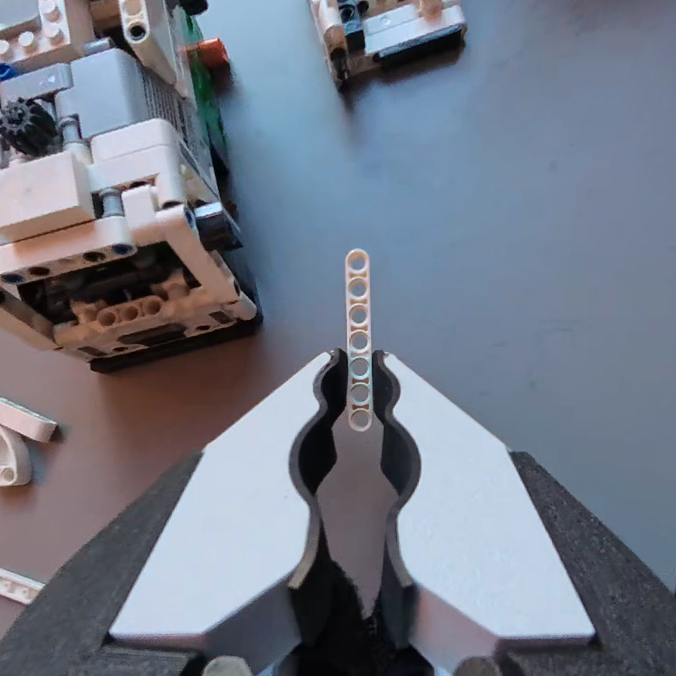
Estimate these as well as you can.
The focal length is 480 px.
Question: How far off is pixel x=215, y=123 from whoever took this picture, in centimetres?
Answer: About 20.7 cm from the camera.

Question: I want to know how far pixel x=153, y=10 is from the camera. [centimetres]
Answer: I'd say 15.9 cm.

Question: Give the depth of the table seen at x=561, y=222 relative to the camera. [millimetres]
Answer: Roughly 183 mm from the viewpoint.

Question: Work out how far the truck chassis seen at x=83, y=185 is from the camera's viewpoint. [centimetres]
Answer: 13.6 cm or so.

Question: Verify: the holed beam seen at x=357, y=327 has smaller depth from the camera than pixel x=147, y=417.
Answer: Yes.

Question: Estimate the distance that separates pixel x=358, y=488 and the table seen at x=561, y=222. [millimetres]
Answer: approx 123 mm

